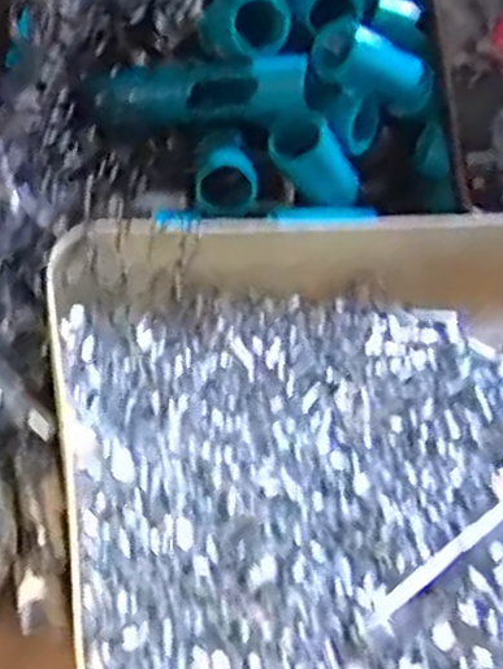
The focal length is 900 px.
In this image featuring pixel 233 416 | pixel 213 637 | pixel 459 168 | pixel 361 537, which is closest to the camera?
pixel 213 637

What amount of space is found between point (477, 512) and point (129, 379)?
0.161 meters

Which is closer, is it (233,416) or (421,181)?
(233,416)

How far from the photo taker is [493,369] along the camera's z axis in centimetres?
47.2

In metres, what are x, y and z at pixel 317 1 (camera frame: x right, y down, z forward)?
(0.033, -0.170, 0.459)

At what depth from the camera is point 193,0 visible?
1.509 feet

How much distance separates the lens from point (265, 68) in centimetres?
44.6

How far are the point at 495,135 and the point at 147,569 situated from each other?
0.931ft

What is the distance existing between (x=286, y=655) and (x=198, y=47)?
12.29 inches

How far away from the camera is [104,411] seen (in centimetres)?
39.6

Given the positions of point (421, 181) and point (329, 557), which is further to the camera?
point (421, 181)

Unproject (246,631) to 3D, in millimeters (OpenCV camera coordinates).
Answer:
(-2, 109, 332)

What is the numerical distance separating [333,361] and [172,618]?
0.514 ft

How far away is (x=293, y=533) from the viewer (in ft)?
1.186

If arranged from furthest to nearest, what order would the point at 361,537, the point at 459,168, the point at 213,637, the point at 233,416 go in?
the point at 459,168, the point at 233,416, the point at 361,537, the point at 213,637

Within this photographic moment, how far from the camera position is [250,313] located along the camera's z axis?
1.475 feet

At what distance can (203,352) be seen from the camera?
43.4cm

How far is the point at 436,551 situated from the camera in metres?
0.369

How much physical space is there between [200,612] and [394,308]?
20.7 cm

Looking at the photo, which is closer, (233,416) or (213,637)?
(213,637)

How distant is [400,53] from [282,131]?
2.94 inches

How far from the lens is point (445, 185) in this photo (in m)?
0.487

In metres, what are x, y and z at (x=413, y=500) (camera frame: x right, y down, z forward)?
(0.067, 0.070, 0.385)
